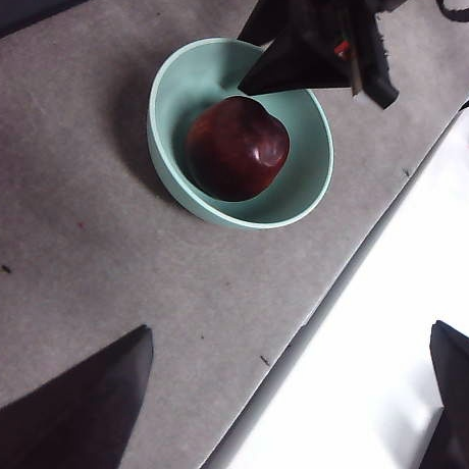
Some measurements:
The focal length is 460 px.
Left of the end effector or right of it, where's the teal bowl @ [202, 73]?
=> left
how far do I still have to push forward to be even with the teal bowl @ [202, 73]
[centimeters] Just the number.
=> 20.9
